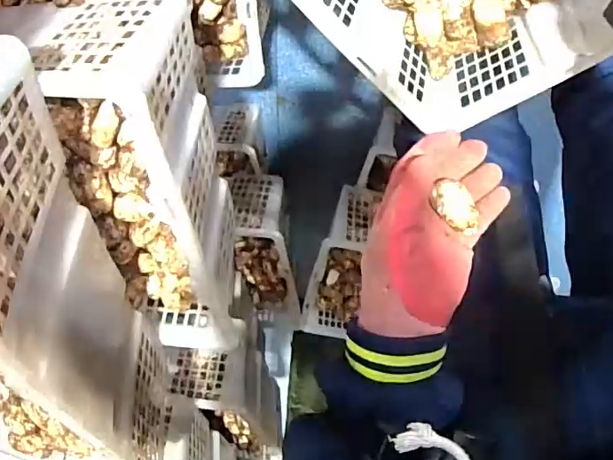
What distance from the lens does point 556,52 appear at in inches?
17.43

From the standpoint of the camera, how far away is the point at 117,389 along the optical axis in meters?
0.445

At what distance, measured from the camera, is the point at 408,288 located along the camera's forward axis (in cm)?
34.3

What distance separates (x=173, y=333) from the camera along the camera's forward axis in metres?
0.582

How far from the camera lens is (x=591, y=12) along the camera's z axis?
0.430m

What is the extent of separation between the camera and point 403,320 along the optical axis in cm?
34.3

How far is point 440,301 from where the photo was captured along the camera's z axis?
36.2 cm

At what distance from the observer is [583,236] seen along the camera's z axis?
21.40 inches
